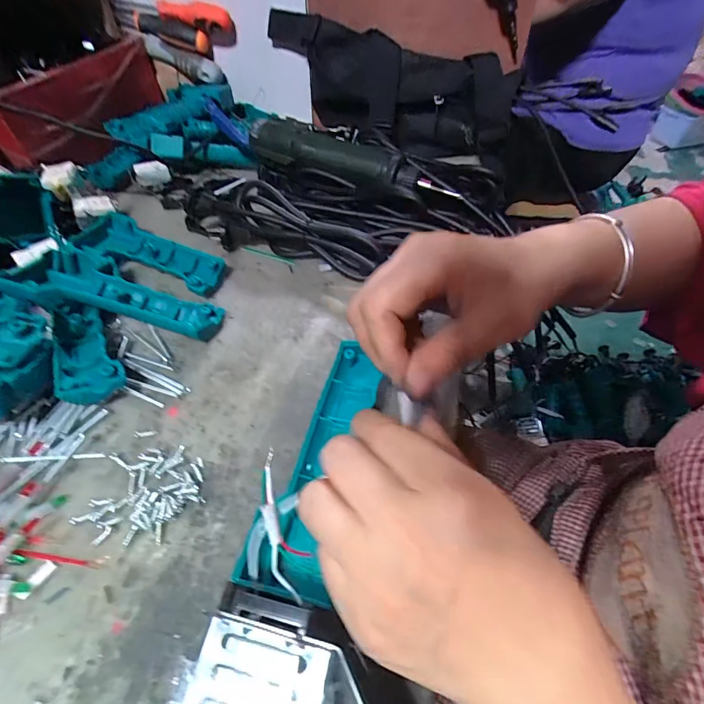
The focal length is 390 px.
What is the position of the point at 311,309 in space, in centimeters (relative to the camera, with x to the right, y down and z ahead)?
(-3.6, -3.9, 35.1)

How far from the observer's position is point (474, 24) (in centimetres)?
53.9

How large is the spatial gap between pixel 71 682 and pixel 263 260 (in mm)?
335

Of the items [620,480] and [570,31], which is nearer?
[620,480]

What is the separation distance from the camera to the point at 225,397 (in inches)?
11.51

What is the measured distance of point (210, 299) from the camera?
1.187ft

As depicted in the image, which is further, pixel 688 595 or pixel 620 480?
pixel 620 480

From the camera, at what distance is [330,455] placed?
15.2cm

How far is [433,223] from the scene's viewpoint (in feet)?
1.320

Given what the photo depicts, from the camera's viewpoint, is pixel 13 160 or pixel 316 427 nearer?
pixel 316 427

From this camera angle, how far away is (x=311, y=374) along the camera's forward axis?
0.305 metres

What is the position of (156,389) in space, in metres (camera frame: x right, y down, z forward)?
(-0.150, 0.029, 0.298)

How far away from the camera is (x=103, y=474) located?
255 millimetres

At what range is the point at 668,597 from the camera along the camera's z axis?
0.574ft

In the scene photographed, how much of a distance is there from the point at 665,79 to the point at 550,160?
26.5 cm

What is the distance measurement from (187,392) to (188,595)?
13.7 cm

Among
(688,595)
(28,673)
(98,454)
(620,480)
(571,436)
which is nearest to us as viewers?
(688,595)

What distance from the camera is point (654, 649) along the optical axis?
17.9 centimetres

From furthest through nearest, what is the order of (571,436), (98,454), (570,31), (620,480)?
(571,436), (570,31), (620,480), (98,454)

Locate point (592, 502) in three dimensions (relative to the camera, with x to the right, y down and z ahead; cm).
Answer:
(18.6, 11.6, 30.1)

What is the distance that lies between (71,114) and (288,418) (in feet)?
1.712

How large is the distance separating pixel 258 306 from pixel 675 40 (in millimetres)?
1101

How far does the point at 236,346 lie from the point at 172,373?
53 mm
